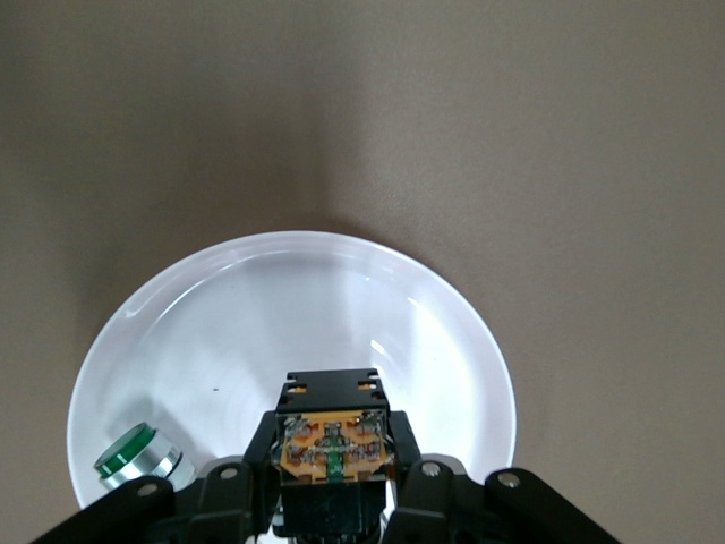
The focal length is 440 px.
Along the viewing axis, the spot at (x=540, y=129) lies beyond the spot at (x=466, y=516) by 0.078 metres.
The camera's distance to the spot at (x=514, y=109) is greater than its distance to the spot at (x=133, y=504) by 0.079 metres.
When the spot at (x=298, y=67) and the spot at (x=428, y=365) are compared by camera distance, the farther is the spot at (x=428, y=365).
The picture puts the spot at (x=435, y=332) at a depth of 0.190 metres.
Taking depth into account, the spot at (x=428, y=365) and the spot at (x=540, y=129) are 0.111 metres apart.
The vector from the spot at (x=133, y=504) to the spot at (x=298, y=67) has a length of 0.151 metres.
